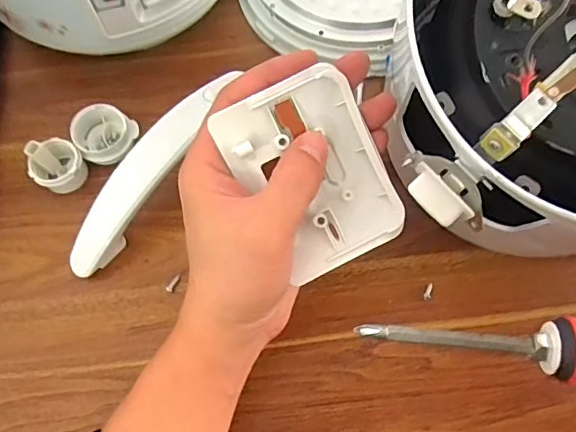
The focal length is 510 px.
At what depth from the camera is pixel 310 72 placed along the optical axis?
0.827 feet

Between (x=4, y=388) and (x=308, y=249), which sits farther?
(x=4, y=388)

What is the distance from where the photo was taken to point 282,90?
0.833 feet

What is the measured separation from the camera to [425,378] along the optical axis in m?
0.321

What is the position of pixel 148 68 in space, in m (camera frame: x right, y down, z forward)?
(-0.111, -0.118, 0.413)

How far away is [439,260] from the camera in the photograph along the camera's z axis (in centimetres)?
34.7

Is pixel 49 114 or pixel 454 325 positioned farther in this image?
pixel 49 114

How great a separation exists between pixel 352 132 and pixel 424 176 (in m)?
0.048

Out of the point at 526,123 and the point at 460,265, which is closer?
the point at 526,123

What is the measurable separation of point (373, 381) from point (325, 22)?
26.6 centimetres

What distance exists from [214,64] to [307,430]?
0.922 feet

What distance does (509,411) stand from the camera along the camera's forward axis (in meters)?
0.313

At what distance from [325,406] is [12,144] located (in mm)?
293

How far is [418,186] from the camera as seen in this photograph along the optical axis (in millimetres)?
248

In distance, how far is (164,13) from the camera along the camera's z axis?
36.6 centimetres

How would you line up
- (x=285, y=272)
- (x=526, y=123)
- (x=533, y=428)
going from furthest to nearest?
(x=533, y=428) > (x=285, y=272) > (x=526, y=123)

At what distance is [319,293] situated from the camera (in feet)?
1.115

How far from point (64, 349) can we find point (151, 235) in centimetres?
9.1

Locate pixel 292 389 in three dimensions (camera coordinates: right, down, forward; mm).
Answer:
(3, 109, 321)

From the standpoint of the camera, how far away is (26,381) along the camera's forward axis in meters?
0.328

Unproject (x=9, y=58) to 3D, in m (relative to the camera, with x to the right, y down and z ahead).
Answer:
(-0.215, -0.122, 0.406)

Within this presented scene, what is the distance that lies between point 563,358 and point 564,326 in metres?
0.012

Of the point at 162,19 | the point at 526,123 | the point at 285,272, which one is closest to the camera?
the point at 526,123
